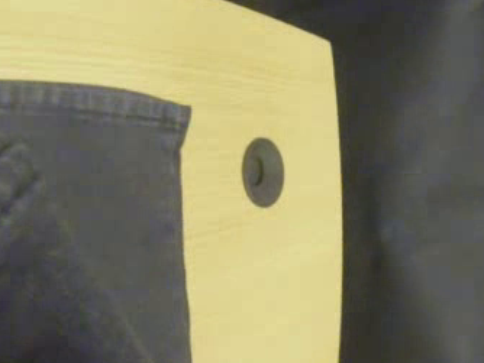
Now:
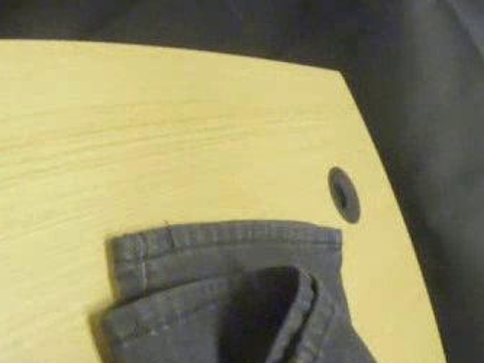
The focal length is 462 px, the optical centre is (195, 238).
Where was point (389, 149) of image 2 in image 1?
[359, 143]
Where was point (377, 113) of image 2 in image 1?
[362, 102]
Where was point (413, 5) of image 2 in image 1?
[454, 4]
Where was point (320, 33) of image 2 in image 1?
[337, 4]
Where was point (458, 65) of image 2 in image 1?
[476, 80]
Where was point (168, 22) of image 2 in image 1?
out of view
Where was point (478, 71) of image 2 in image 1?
out of view
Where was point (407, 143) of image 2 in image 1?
[388, 145]
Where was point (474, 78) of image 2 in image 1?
out of view
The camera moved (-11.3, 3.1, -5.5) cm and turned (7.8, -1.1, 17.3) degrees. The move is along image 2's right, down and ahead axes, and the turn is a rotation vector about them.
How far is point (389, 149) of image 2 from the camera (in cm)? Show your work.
In image 1: (359, 143)
Lens distortion: too large to triangulate
Depth by eye ≈ 79.9 cm
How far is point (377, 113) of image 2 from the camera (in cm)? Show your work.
In image 1: (362, 102)
Lens distortion: too large to triangulate
Depth by eye ≈ 81.5 cm
